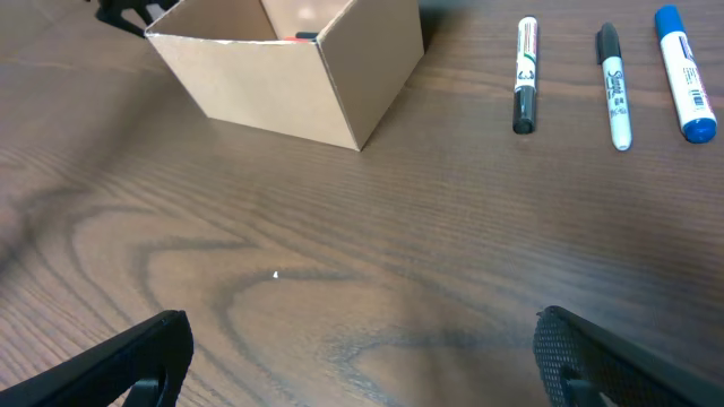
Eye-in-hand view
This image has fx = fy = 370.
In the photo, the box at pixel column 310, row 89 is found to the left of the gripper.
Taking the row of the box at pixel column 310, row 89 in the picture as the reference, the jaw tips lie below it.
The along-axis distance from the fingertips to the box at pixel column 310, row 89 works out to 20 cm.
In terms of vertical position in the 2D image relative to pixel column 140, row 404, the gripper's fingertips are further up.
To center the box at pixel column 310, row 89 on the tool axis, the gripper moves 4 cm to the left and 4 cm up.
